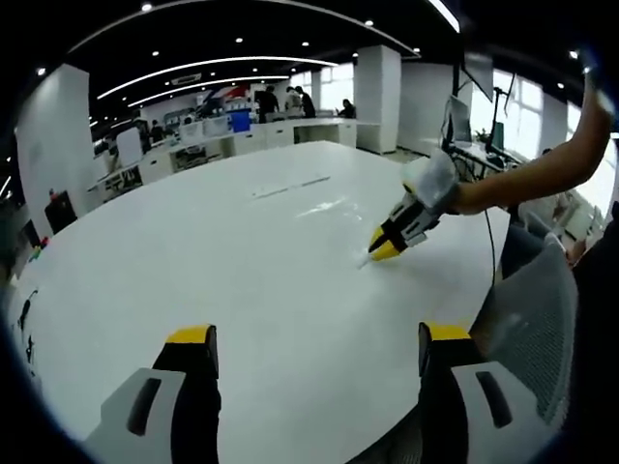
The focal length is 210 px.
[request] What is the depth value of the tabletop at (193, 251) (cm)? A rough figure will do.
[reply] 36 cm.
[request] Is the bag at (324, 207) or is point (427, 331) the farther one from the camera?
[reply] Probably the bag at (324, 207).
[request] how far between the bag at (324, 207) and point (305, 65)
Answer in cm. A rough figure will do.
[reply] 707 cm
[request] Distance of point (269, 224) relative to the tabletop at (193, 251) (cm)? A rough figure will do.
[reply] roughly 18 cm
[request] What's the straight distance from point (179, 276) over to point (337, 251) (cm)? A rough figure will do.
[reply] About 30 cm.
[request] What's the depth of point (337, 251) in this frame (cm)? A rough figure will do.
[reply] 37 cm or so.
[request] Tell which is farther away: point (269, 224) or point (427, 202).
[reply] Point (269, 224) is the farther one.
